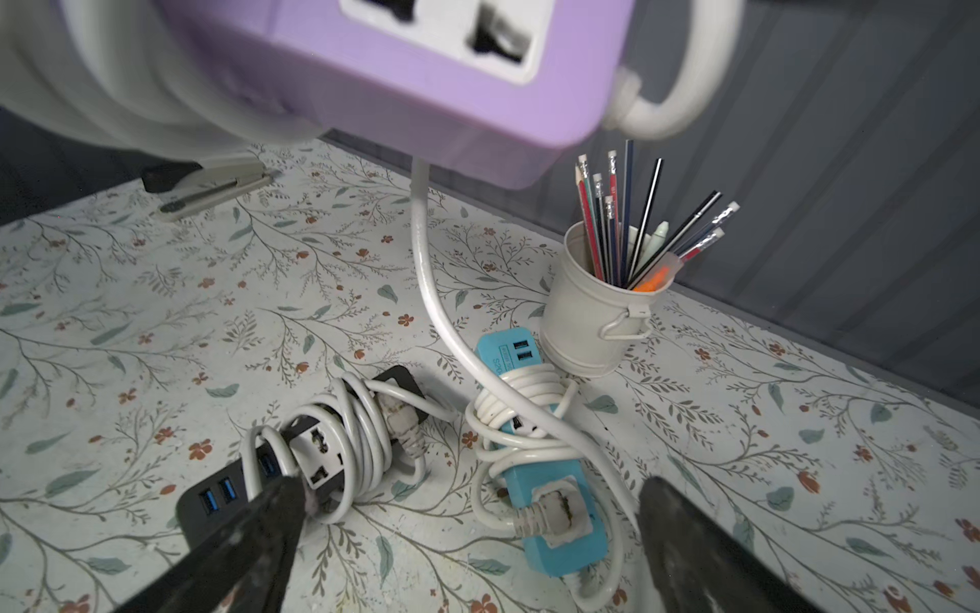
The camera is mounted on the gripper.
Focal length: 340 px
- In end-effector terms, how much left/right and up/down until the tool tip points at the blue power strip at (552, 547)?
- You'd go 4.8 cm to the right and 14.0 cm down.
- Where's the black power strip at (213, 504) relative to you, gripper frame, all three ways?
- 15.3 cm to the left, 9.9 cm down and 6.5 cm forward, gripper frame.
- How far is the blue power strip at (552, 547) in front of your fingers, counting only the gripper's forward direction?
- Roughly 6.7 cm.
